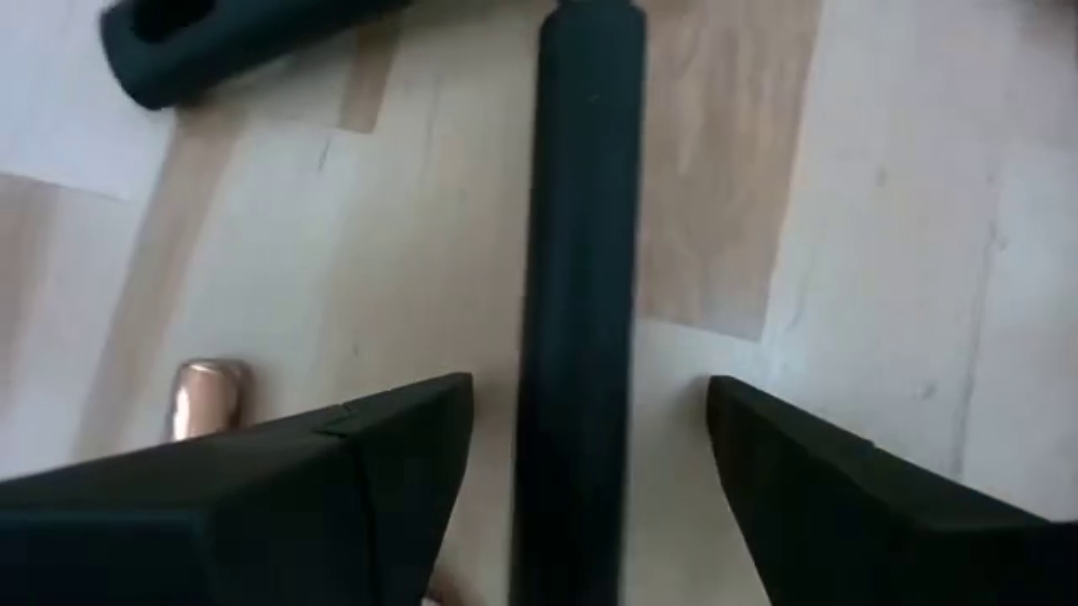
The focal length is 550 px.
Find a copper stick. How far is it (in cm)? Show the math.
Location: (211, 399)
Opposite edges: (170, 397), (243, 403)
Apparent size = sqrt((243 - 170)**2 + (403 - 397)**2) = 73 px
Actual size ~ 1.3 cm
Depth = focal length * actual size / apparent size = 550 * 1.3 / 73 = 9.8 cm
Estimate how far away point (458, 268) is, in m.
0.108
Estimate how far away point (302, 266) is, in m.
0.109
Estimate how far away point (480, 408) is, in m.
0.105
